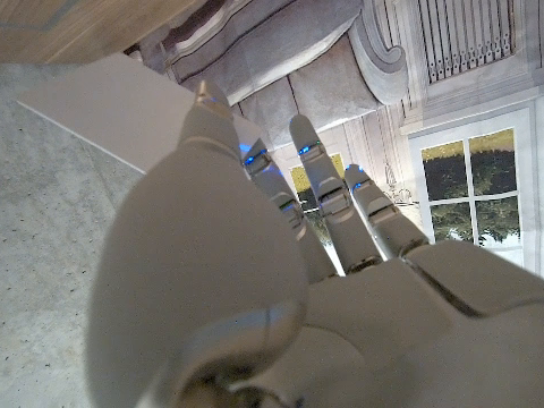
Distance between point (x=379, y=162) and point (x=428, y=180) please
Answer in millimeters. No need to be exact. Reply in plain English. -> Best guess: 121 millimetres.
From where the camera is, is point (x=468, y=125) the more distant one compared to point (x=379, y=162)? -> no
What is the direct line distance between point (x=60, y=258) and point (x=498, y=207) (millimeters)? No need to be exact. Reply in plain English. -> Best guess: 1191 millimetres.
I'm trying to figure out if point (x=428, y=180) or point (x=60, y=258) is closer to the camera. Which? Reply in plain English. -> Closer: point (x=428, y=180)
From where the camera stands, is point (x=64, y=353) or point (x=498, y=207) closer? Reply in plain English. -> Looks like point (x=498, y=207).
